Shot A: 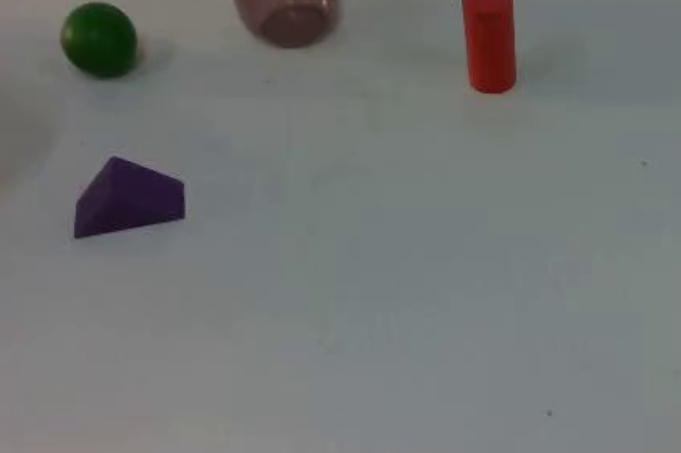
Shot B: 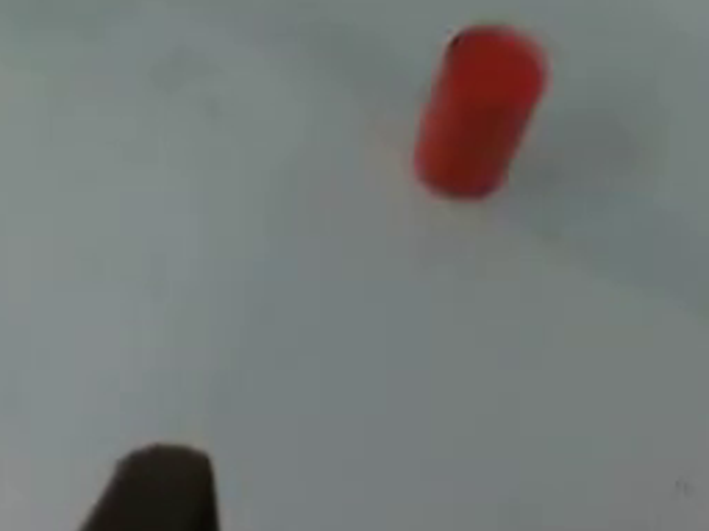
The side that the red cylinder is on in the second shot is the right.
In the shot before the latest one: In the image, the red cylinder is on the right.
